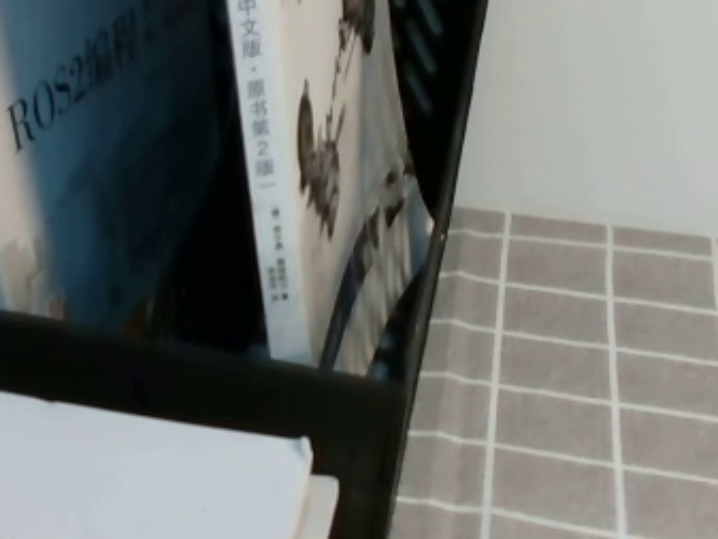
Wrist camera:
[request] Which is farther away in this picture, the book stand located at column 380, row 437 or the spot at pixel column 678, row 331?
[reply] The spot at pixel column 678, row 331
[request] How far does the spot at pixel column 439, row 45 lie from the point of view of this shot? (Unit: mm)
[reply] Around 604 mm
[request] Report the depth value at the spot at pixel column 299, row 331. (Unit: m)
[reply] Around 0.420 m
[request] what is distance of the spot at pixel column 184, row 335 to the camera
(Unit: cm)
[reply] Around 43.9 cm
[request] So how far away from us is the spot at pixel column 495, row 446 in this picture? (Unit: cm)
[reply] Around 51.5 cm
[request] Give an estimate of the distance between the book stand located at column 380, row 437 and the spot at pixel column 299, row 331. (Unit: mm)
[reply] Around 46 mm
